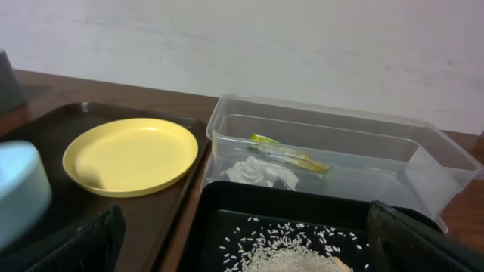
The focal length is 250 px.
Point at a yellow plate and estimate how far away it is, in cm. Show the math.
Position in the image: (131, 156)
Edge pixels: (63, 157), (195, 157)
Span in the image = 195 - 63 = 132 px
True span ≈ 18.0 cm
Distance = focal length * true span / span in the image = 250 * 18.0 / 132 = 34.1 cm
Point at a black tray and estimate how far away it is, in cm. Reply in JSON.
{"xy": [150, 210], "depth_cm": 29.8}
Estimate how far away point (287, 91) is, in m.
0.585
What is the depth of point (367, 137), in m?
0.389
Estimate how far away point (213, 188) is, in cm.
29.3
